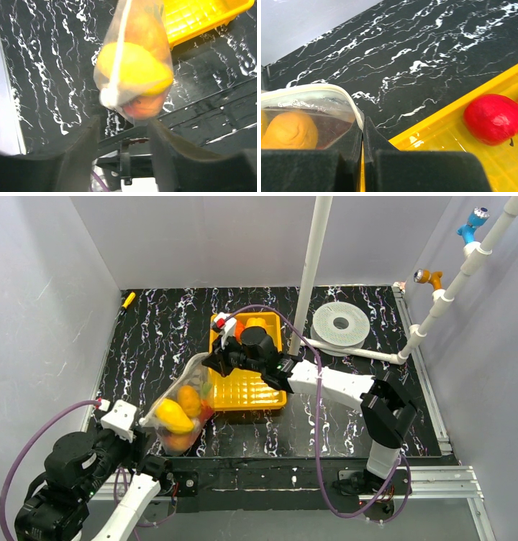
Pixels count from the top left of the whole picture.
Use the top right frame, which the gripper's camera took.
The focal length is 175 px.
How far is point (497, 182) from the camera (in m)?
0.27
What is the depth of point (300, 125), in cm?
16.1
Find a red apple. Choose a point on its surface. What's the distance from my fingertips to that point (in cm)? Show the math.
Where the fingertips would meet: pixel (355, 118), depth ≈ 14.9 cm
Red apple: pixel (494, 118), depth ≈ 24.3 cm
Ahead = object depth - fingertip depth = 24.3 - 14.9 = 9.4 cm
Right of the fingertips ≈ 18.9 cm
Down from the fingertips ≈ 1.1 cm
Straight-line distance = √(ahead² + right² + down²) = √(9.4² + 18.9² + 1.1²) = 21.1 cm
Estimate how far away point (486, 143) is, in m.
0.26
